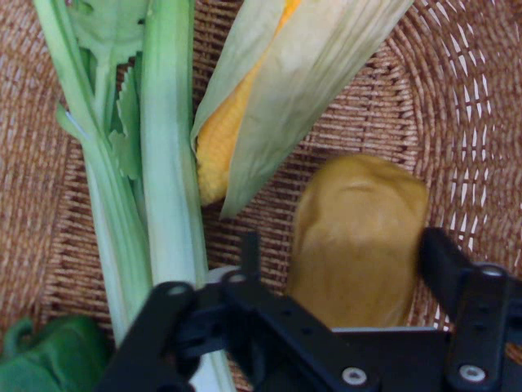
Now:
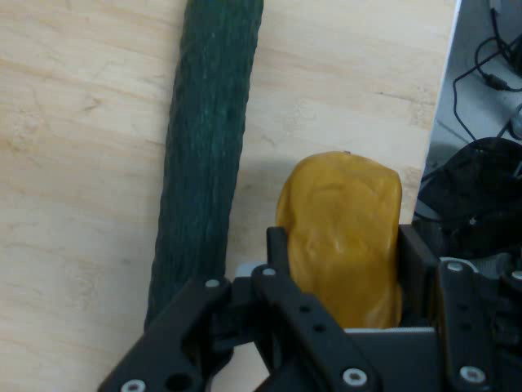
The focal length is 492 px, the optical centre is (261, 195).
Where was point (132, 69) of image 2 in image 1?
out of view
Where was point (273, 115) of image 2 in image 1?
out of view
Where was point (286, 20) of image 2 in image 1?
out of view
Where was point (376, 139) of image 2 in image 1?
out of view
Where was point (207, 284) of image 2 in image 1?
on the gripper
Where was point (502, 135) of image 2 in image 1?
out of view
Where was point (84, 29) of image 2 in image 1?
out of view
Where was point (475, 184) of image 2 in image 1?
out of view
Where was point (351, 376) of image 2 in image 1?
on the gripper
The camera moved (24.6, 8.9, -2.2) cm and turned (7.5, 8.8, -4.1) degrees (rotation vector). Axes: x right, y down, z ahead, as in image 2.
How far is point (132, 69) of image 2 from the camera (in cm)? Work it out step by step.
In image 1: out of view, so can't triangulate
Estimated depth ≈ 29.4 cm
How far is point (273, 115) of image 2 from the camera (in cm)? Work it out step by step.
In image 1: out of view, so can't triangulate
Estimated depth ≈ 29.8 cm
